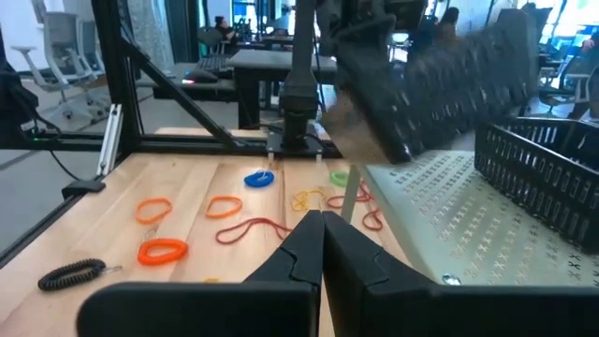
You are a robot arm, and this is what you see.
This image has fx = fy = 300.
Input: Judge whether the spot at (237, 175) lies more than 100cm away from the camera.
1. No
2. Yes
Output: 1. No
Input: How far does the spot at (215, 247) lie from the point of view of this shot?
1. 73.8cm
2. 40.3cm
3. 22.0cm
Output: 2. 40.3cm
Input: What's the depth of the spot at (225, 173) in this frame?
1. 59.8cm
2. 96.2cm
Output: 1. 59.8cm
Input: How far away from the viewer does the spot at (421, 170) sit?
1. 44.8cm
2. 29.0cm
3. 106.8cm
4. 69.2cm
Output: 2. 29.0cm
